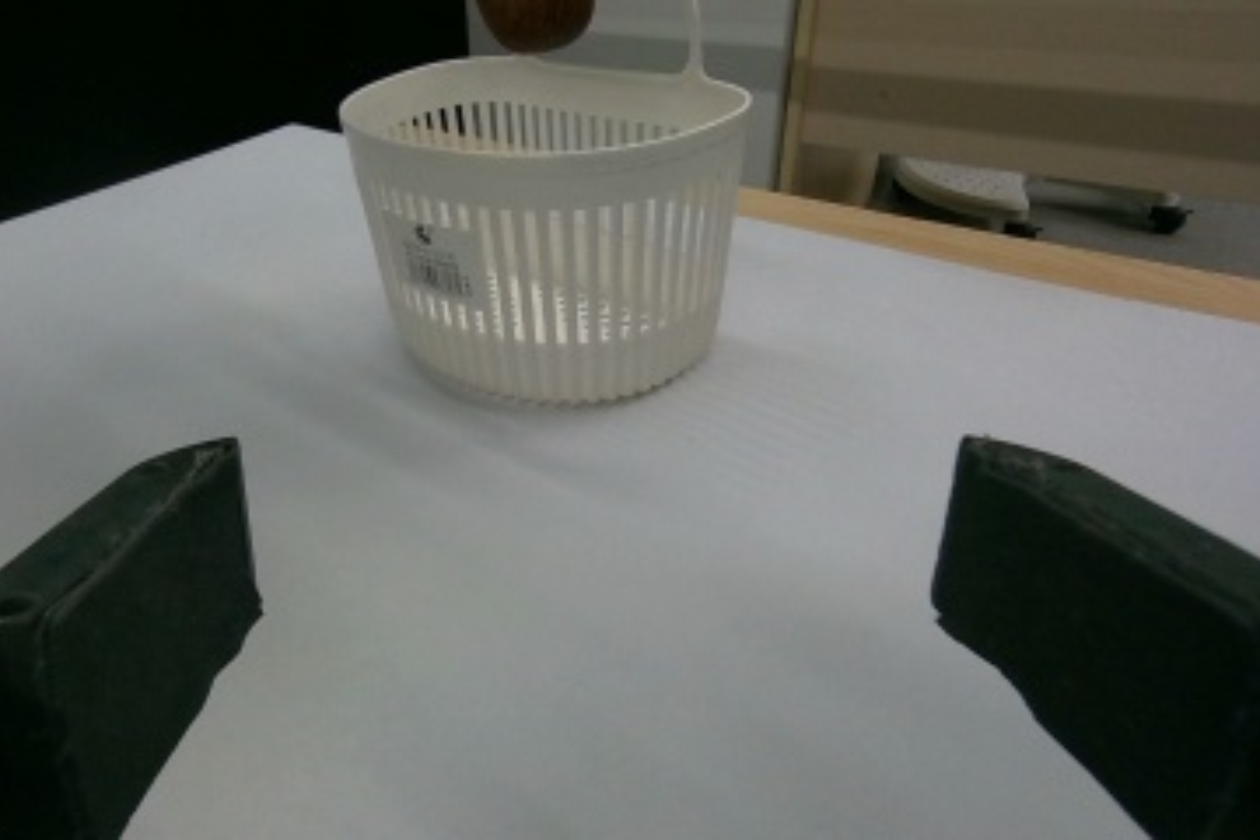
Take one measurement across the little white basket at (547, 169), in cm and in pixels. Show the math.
Physical size ≈ 13.8 cm
Edge pixels: (380, 266), (737, 179)
Apparent size = √((737 − 380)² + (266 − 179)²) = 367 px
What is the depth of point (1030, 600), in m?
0.07
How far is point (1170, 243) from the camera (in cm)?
161.9
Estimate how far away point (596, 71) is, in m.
0.33
